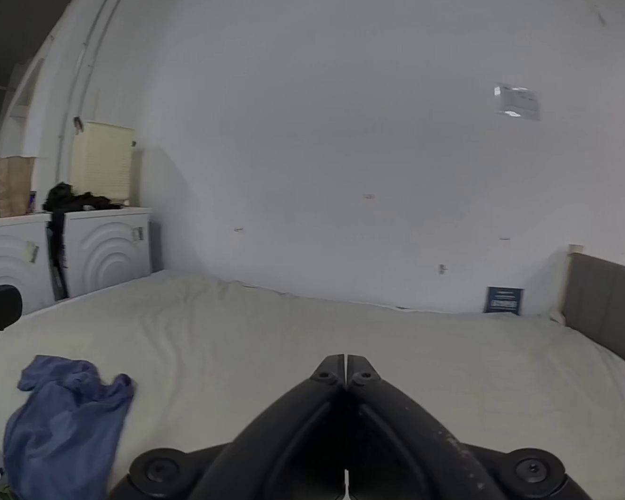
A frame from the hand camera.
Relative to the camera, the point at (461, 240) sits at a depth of 0.99 m.
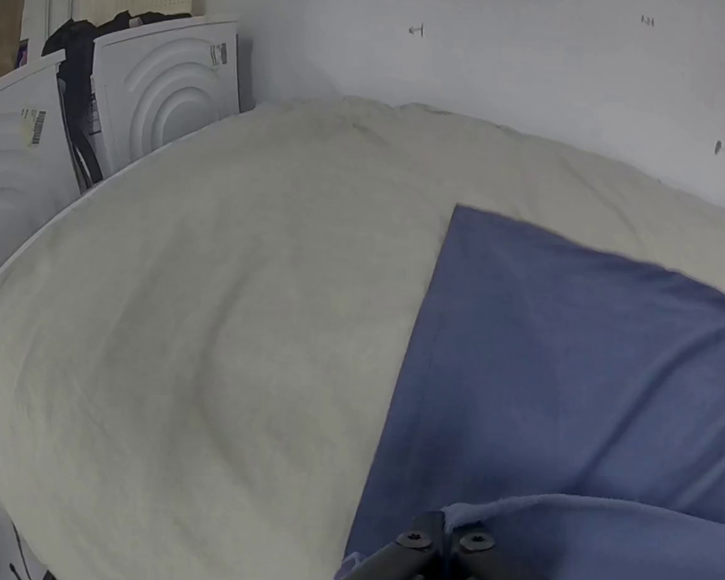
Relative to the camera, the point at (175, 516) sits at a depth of 0.17 m.
